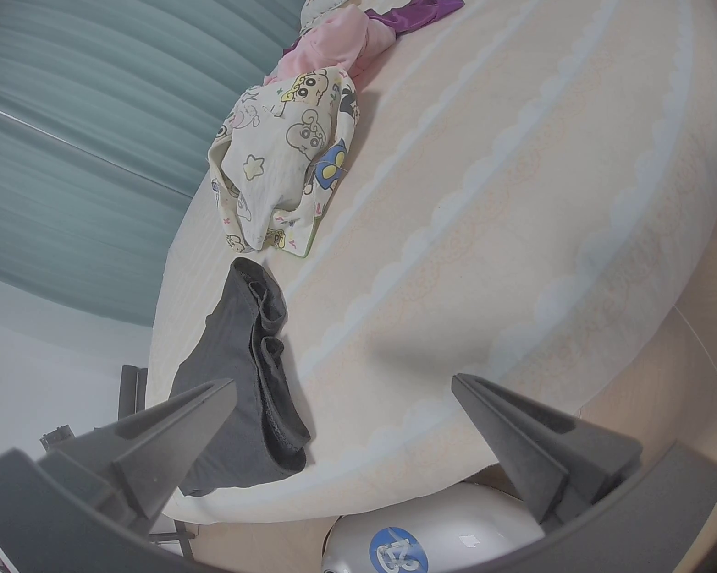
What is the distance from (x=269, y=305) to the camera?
221 millimetres

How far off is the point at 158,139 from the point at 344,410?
180.8 cm

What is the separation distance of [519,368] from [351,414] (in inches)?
3.93

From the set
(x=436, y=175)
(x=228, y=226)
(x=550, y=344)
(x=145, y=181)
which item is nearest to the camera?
(x=550, y=344)

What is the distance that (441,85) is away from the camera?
15.7 cm

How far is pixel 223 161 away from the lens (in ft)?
0.68

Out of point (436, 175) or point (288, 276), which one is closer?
point (436, 175)

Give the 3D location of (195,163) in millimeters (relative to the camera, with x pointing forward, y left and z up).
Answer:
(1239, 1090, 813)

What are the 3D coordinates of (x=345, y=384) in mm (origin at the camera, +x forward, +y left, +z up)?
(151, 7, -64)

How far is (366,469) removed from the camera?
0.422 feet

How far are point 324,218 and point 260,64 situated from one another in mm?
1591

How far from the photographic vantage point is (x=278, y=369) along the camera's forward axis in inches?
7.45

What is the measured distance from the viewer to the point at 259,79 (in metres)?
1.06

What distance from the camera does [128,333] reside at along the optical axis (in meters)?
1.75

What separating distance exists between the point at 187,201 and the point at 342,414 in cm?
188.5

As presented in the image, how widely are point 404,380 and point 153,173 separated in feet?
6.21

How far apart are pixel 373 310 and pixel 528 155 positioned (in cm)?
13.1

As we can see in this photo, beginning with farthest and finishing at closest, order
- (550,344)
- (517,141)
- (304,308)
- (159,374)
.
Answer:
(159,374), (304,308), (517,141), (550,344)

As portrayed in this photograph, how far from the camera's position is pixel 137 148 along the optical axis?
3.172 ft

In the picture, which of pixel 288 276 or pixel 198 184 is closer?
pixel 288 276

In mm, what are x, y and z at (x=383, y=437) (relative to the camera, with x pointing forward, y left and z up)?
(127, -16, -87)

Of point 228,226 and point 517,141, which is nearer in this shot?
point 517,141

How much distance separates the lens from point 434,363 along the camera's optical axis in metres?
0.12
